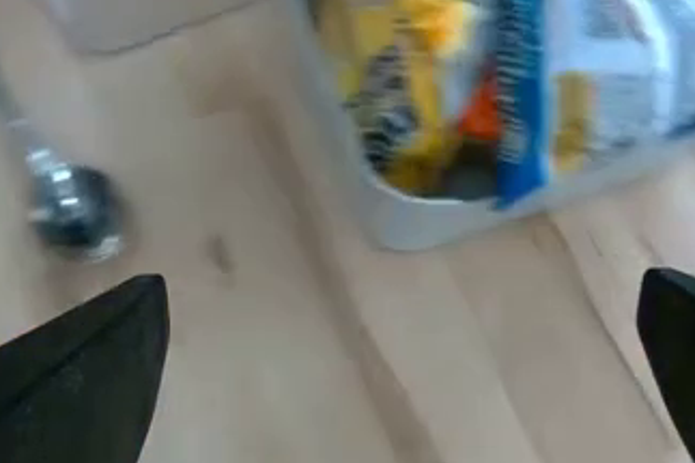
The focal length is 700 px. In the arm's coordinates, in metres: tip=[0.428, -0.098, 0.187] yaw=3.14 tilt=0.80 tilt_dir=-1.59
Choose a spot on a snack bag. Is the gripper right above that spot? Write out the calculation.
Snack bag: pixel (405, 16)
Spot straight below the gripper: (372, 439)
Gap right in the picture ≈ 0.008 m
Gap up in the picture ≈ 0.129 m
Picture right, in the arm's axes = (cos(yaw), sin(yaw)) = (cos(3.14), sin(3.14)) = (-1.000, 0.002)
Picture up, in the arm's axes = (-sin(yaw), cos(yaw)) = (-0.002, -1.000)
Move = gap right · picture right + gap up · picture up = 0.008 · (-1.000, 0.002) + 0.129 · (-0.002, -1.000) = (-0.008, -0.129) m
Goal = tip + move = (0.428, -0.098) + (-0.008, -0.129) = (0.420, -0.227) m
Distance to move = √((-0.008)² + (-0.129)²) = 0.129 m
Lined up (within 0.02 m)? 0.129 ≥ 0.02, so no
